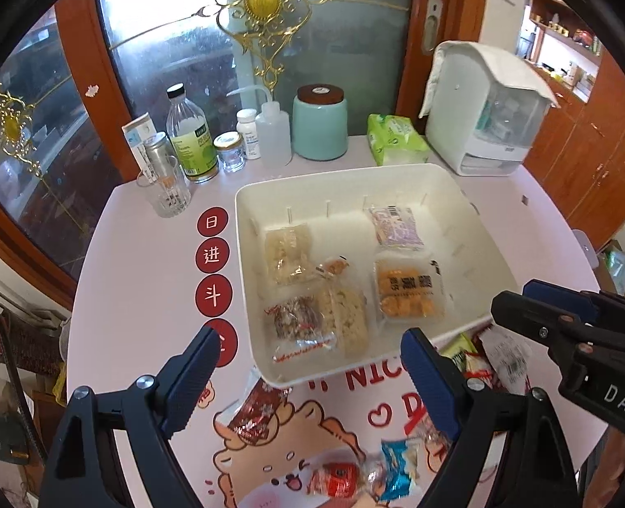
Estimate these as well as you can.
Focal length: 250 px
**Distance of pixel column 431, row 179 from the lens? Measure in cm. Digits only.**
36.3

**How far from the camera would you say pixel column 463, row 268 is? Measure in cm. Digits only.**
33.5

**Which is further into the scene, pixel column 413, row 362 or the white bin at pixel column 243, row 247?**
white bin at pixel column 243, row 247

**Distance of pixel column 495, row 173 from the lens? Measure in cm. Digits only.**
48.0

